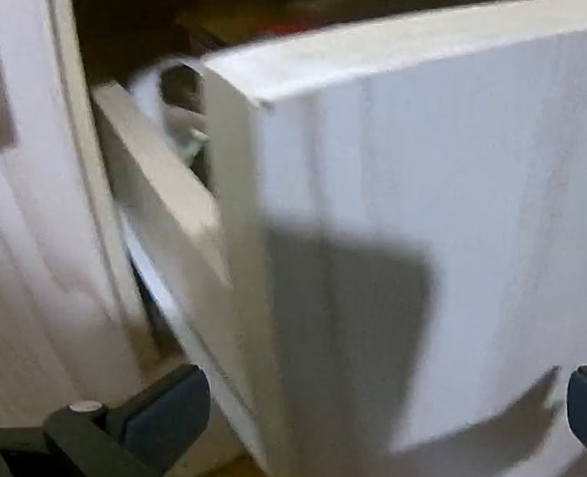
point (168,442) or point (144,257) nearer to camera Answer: point (168,442)
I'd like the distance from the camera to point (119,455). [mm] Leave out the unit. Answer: 85
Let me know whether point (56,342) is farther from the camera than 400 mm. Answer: no
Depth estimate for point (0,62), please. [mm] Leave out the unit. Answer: 186
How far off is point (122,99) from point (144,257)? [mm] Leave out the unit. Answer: 81
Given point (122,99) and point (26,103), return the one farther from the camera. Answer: point (122,99)
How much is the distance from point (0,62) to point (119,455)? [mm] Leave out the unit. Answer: 157
